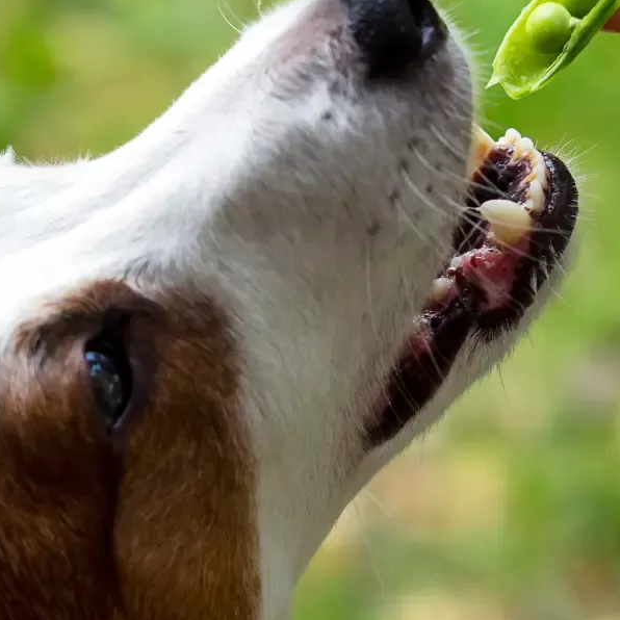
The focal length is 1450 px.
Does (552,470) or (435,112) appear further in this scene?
(552,470)

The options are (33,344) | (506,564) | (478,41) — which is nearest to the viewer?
(33,344)

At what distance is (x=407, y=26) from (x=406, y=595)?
1625mm

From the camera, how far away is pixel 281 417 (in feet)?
5.84

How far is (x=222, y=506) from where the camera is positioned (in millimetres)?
1736

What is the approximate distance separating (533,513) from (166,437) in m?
1.69

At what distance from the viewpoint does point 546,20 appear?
199 cm

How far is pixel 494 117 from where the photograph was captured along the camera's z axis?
3601mm

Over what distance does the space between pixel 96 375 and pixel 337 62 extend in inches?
19.9

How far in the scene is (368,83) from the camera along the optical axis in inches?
72.0

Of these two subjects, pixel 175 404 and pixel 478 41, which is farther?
pixel 478 41

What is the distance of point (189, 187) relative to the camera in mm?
1771

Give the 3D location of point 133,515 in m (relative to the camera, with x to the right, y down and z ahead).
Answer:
(-0.21, 0.24, 1.67)

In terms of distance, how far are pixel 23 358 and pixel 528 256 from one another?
0.71m

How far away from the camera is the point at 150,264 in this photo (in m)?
1.73

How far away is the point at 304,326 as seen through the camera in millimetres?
1787

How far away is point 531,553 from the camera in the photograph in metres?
3.17

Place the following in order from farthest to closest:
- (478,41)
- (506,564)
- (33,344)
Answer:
(478,41)
(506,564)
(33,344)

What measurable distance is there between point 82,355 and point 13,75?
2839 millimetres

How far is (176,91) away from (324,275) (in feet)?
8.33

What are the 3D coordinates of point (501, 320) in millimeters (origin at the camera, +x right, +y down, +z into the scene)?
(257, 15, 1946)

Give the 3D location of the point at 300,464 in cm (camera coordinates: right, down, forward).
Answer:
(-1, 19, 181)

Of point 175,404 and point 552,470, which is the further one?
point 552,470
